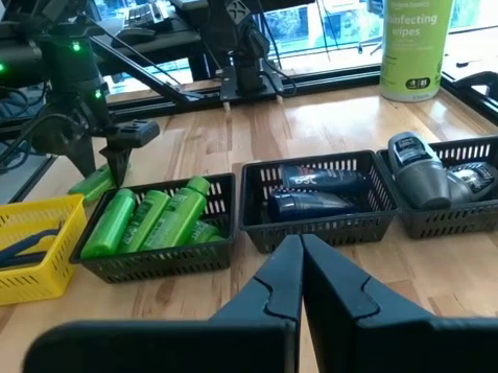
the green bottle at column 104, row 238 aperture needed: 2.7 cm.
